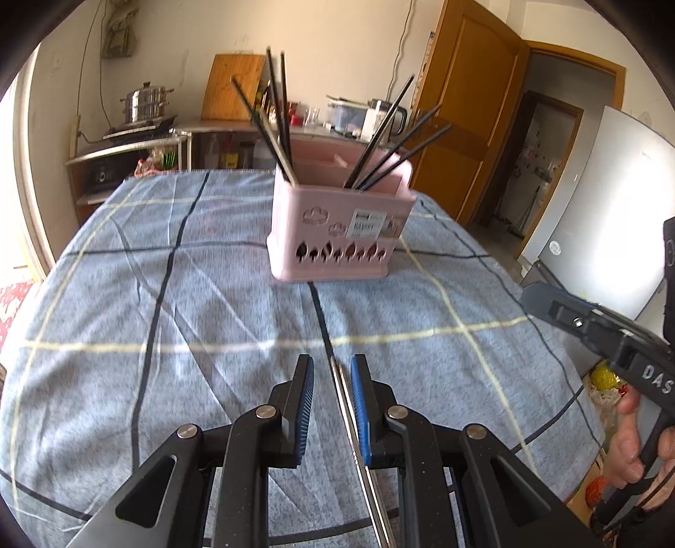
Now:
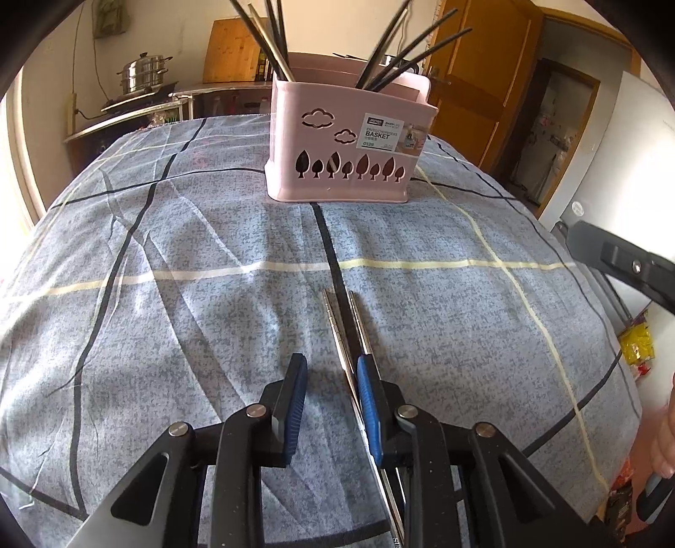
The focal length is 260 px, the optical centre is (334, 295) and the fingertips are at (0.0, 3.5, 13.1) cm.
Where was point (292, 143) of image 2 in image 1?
[294, 235]
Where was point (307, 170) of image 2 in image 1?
[305, 256]
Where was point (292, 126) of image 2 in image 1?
[294, 221]
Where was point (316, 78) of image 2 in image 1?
[314, 176]
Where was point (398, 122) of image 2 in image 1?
[381, 215]
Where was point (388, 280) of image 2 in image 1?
[368, 353]
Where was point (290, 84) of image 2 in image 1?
[293, 189]
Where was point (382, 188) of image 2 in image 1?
[366, 266]
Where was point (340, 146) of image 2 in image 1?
[333, 236]
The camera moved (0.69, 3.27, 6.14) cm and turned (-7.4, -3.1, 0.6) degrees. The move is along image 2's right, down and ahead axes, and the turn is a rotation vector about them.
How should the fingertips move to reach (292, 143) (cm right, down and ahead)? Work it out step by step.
In image 1: (294, 235)
Lens distortion: too large to triangulate
Depth ≈ 18.3 cm
Right of the camera ≈ -3.4 cm
Down from the camera ≈ -12.3 cm
Offset = (right, down, depth) - fingertips = (-3.4, -12.3, 18.3) - (0.0, 3.5, 13.1) = (-3.4, -15.8, 5.2) cm
Between the fingers? no
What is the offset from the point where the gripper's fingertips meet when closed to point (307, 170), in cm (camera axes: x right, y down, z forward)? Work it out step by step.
In image 1: (305, 256)
Lens distortion: too large to triangulate
Depth ≈ 20.8 cm
Right of the camera ≈ -2.4 cm
Down from the camera ≈ -10.9 cm
Offset = (right, down, depth) - fingertips = (-2.4, -10.9, 20.8) - (0.0, 3.5, 13.1) = (-2.4, -14.4, 7.7) cm
Between the fingers? no
